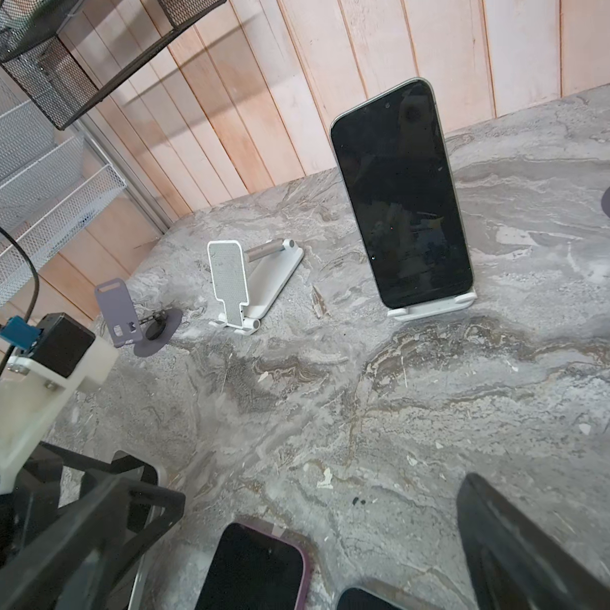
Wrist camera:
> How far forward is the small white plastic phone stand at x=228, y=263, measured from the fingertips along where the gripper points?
It's 29.8 centimetres.
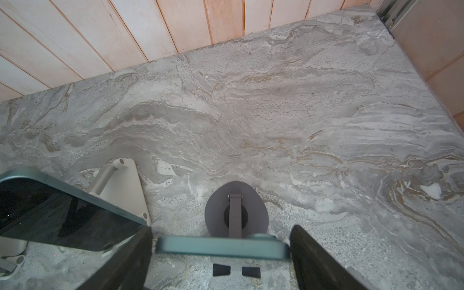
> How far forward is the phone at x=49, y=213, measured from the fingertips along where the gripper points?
It's 4.0 centimetres.
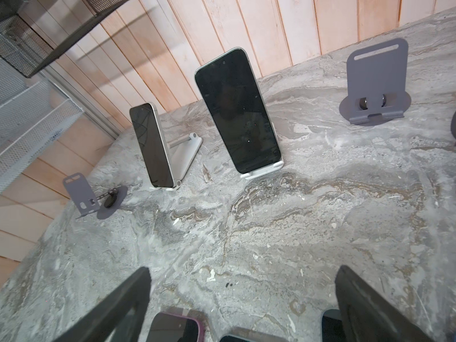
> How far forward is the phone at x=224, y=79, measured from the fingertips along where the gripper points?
It's 19.5 centimetres.
